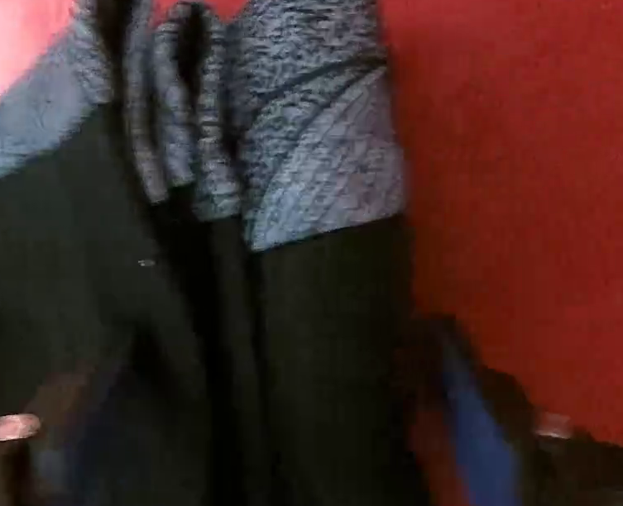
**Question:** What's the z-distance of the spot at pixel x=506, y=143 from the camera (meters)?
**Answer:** 0.109

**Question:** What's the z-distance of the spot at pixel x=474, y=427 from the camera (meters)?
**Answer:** 0.088

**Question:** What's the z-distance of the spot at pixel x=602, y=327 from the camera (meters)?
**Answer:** 0.097

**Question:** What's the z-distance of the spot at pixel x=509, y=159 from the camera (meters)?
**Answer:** 0.109

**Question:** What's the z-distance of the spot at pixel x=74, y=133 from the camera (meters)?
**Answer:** 0.101

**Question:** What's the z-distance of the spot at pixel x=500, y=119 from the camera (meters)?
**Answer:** 0.110

